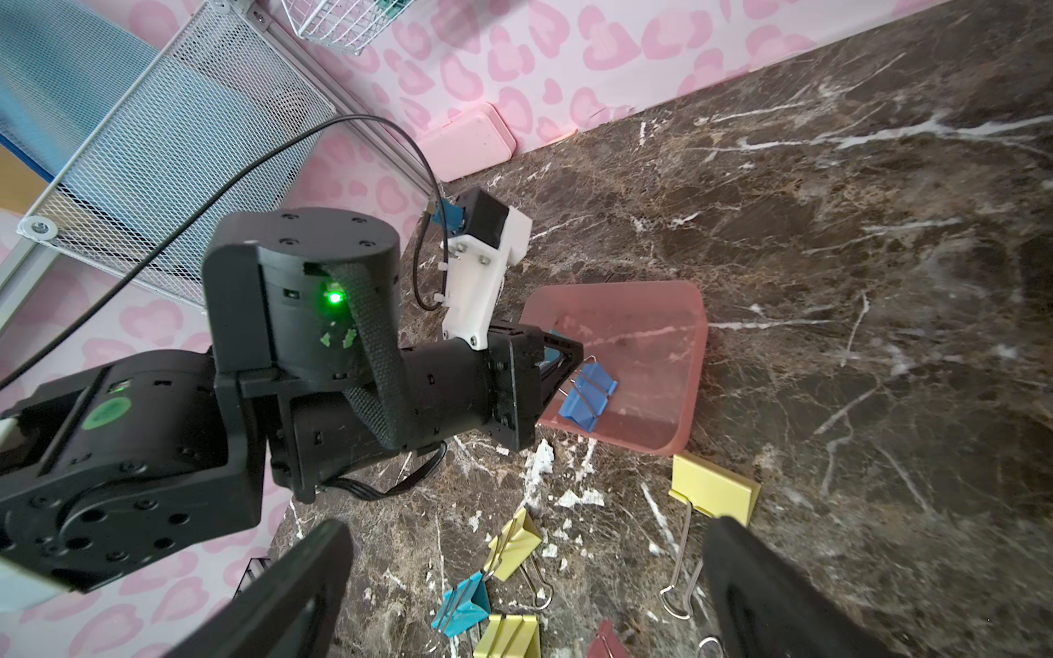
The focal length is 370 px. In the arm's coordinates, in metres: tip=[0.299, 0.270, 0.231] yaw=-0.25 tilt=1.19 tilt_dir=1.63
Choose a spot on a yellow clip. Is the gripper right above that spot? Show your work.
Yellow clip: pixel (513, 634)
Going straight down, the gripper lands at: (728, 585)
Gap right in the image: about -0.164 m
Gap up in the image: about -0.028 m
Image right, in the arm's axes = (cos(yaw), sin(yaw)) = (cos(-0.25), sin(-0.25)) = (0.969, -0.247)
Image up, in the arm's axes = (-sin(yaw), cos(yaw)) = (0.247, 0.969)
Move = gap right * image right + gap up * image up = -0.164 * (0.969, -0.247) + (-0.028) * (0.247, 0.969) = (-0.166, 0.013) m
New position = tip + move = (0.299, 0.270) + (-0.166, 0.013) = (0.133, 0.283) m
Length of the move = sqrt((-0.166)^2 + 0.013^2) = 0.167 m
Lined up (within 0.02 m)? 0.167 >= 0.02, so no
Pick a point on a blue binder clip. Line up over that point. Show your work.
Blue binder clip: pixel (587, 401)
Going straight down, the gripper lands at: (728, 585)
Gap right in the image: about -0.072 m
Gap up in the image: about 0.129 m
Image right, in the arm's axes = (cos(yaw), sin(yaw)) = (cos(-0.25), sin(-0.25)) = (0.969, -0.247)
Image up, in the arm's axes = (-sin(yaw), cos(yaw)) = (0.247, 0.969)
Move = gap right * image right + gap up * image up = -0.072 * (0.969, -0.247) + 0.129 * (0.247, 0.969) = (-0.038, 0.143) m
New position = tip + move = (0.299, 0.270) + (-0.038, 0.143) = (0.261, 0.413) m
Length of the move = sqrt((-0.038)^2 + 0.143^2) = 0.148 m
Lined up before the move (within 0.02 m)? 0.148 >= 0.02, so no
